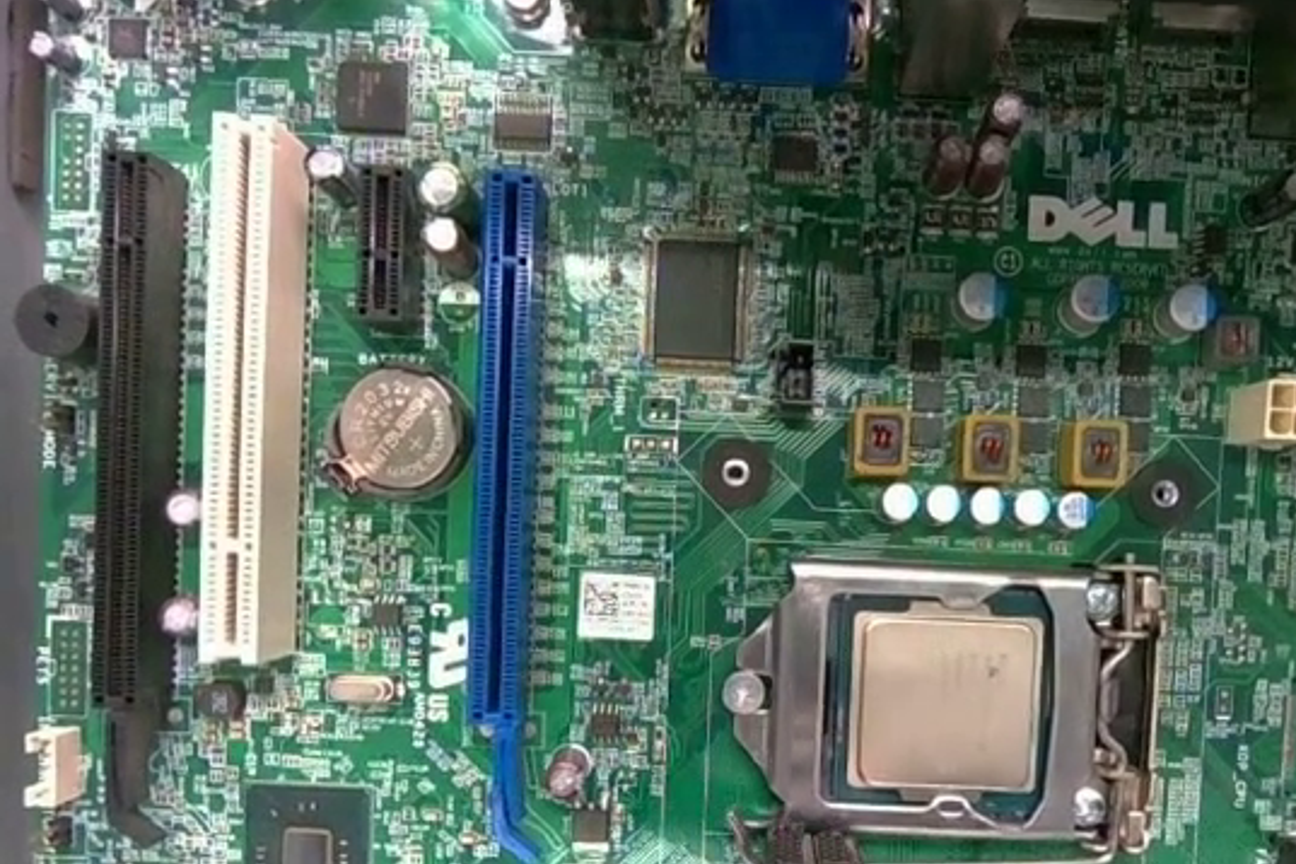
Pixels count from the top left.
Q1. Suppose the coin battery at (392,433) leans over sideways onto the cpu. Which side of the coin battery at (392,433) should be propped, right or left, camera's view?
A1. Right.

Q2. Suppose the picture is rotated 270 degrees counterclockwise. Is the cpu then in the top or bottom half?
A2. Bottom.

